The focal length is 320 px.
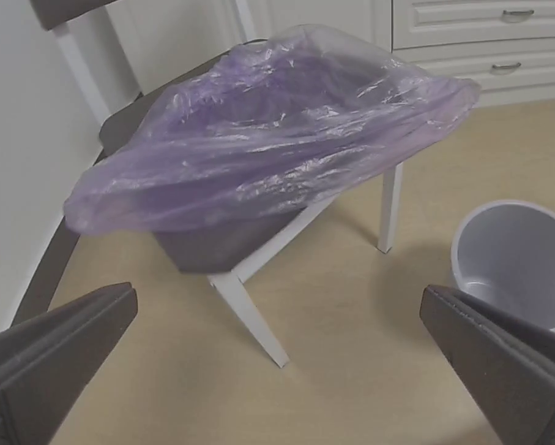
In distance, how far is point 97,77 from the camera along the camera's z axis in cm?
98.7

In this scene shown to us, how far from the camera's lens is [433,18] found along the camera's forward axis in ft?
2.250

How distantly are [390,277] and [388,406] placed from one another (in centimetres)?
26.4

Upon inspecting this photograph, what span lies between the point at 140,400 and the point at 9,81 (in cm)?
84.4

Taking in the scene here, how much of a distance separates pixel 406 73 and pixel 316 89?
10.6 cm

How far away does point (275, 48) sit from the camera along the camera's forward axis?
0.376 meters

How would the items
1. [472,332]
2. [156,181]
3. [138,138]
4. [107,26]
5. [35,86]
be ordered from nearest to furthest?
[472,332] < [156,181] < [138,138] < [35,86] < [107,26]

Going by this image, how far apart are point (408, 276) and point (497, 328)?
662mm

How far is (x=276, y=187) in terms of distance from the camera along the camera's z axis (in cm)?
27.3

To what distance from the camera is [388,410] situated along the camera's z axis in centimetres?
53.9

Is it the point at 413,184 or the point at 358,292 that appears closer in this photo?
the point at 358,292

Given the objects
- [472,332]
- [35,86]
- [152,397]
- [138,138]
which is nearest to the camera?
[472,332]

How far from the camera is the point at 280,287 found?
726 mm

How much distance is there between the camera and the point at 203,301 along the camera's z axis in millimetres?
734

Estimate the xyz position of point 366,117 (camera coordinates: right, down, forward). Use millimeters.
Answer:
(85, -95, 281)

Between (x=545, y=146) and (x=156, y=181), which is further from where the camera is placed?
(x=545, y=146)

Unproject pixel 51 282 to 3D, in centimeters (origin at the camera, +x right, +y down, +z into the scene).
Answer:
(-62.7, 20.2, 79.7)

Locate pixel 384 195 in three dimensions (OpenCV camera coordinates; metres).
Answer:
(0.199, -0.044, 0.579)

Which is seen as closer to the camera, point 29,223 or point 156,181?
point 156,181

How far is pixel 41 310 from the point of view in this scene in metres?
0.748

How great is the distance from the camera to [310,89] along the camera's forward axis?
352mm

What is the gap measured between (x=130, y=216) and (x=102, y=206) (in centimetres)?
2.6

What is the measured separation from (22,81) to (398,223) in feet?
3.555
